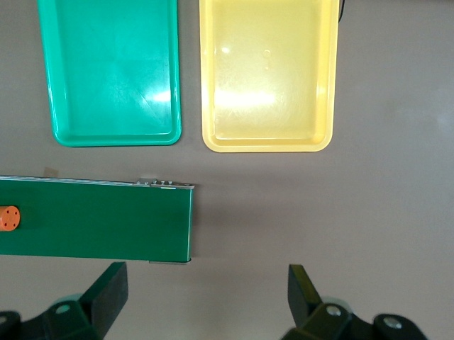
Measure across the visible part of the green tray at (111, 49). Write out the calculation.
Actual size ~ 25.1 cm
Edges: (46, 74), (178, 69)
Size in pixels = sqrt((178 - 46)**2 + (74 - 69)**2) = 132 px
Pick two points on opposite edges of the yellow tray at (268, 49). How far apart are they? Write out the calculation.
Actual size ~ 26.4 cm
Edges: (201, 76), (334, 76)
Size in pixels = 334 - 201 = 133 px
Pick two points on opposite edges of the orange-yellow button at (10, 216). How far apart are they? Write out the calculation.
Actual size ~ 4.5 cm
Edges: (10, 206), (10, 231)
Size in pixels = 231 - 206 = 25 px
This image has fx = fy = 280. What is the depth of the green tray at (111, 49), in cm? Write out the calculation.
Distance = focal length * actual size / size in pixels = 280 * 25.1 / 132 = 53.2 cm
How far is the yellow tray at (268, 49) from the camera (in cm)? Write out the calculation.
Distance = focal length * actual size / size in pixels = 280 * 26.4 / 133 = 55.6 cm
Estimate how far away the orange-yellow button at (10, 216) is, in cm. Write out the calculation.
Distance = focal length * actual size / size in pixels = 280 * 4.5 / 25 = 50.4 cm
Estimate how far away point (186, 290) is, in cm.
62.5
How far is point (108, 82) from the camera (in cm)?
54.7
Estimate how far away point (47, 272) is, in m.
0.60
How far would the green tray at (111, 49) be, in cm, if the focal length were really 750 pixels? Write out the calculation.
Distance = focal length * actual size / size in pixels = 750 * 25.1 / 132 = 142.6 cm
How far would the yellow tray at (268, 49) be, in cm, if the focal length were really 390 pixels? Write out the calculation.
Distance = focal length * actual size / size in pixels = 390 * 26.4 / 133 = 77.4 cm
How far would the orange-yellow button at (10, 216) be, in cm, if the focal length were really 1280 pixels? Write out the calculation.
Distance = focal length * actual size / size in pixels = 1280 * 4.5 / 25 = 230.4 cm
